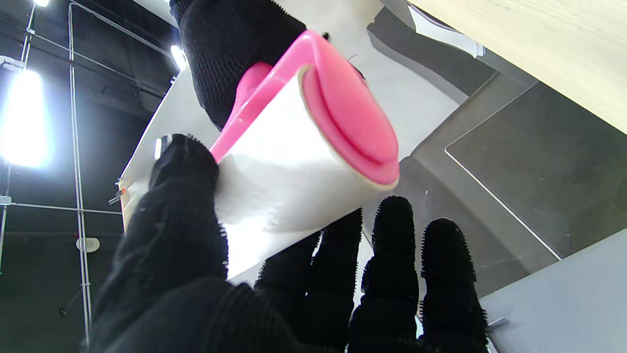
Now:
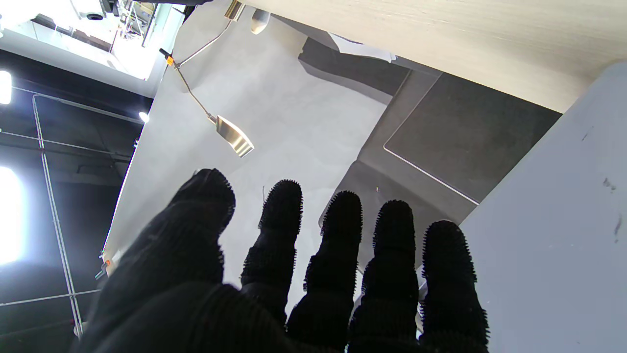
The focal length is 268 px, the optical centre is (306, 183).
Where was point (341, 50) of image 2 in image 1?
[418, 30]
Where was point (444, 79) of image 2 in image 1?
[535, 91]
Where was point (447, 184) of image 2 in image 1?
[508, 207]
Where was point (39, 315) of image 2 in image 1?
[47, 222]
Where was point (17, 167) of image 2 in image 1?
[45, 75]
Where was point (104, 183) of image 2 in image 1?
[125, 110]
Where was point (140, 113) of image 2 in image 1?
[172, 47]
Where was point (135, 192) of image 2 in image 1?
[163, 129]
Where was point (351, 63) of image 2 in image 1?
[427, 47]
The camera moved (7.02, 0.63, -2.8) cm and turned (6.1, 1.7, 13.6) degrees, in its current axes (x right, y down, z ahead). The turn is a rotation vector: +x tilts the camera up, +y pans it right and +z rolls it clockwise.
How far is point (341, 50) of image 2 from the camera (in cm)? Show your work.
Same point in image 1: (418, 30)
Lens distortion: small
Without the rotation = (418, 30) rotated by (-6.1, -1.7, -13.6) degrees = (370, 48)
Shift in x = 370 - 341 = 29 px
Pixels from centre = 370 - 306 = 64 px
Depth = (focal length * move right - pixels from centre * move ahead) / shift = (268 * 7.02 - 64 * (-2.8)) / 29 = (1881.36 - (-179.2)) / 29 = 2060.56 / 29 = 71.1 cm
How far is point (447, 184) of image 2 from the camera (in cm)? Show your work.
Same point in image 1: (508, 207)
Lens distortion: small
Without the rotation = (508, 207) rotated by (-6.1, -1.7, -13.6) degrees = (500, 188)
Shift in x = 500 - 447 = 53 px
Pixels from centre = 500 - 306 = 194 px
Depth = (focal length * move right - pixels from centre * move ahead) / shift = (268 * 7.02 - 194 * (-2.8)) / 53 = (1881.36 - (-543.2)) / 53 = 2424.56 / 53 = 45.7 cm
